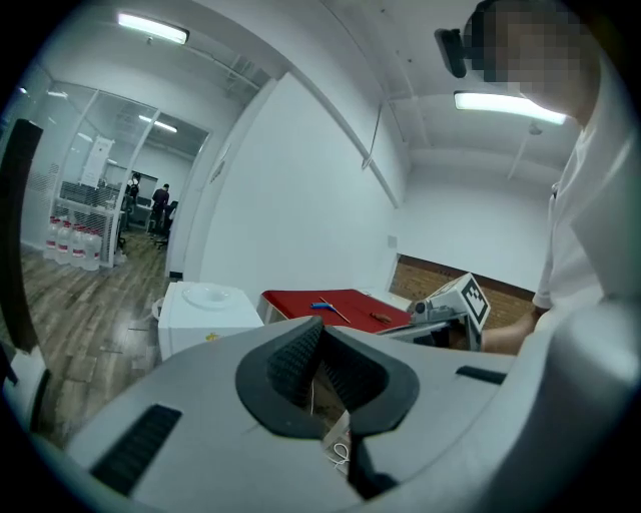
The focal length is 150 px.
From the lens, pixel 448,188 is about 1.89 m away.
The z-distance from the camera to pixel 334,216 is 1.20 m.
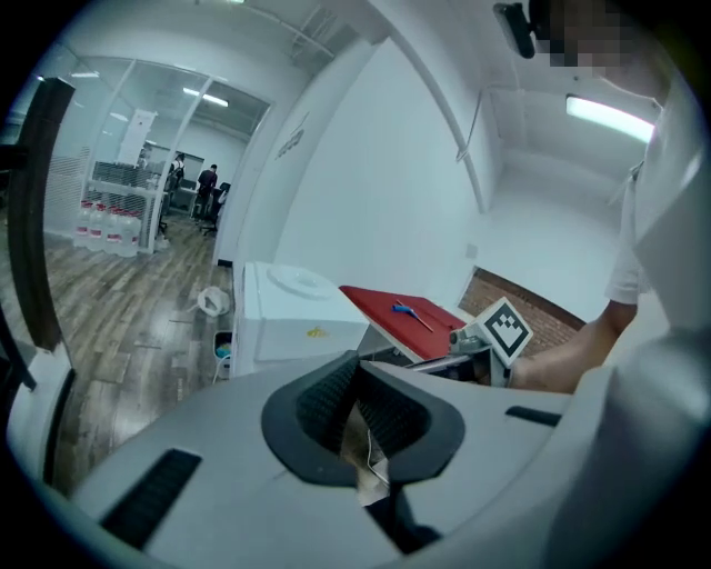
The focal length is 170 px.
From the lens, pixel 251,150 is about 1.58 m away.
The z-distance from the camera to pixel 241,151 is 2.61 m.
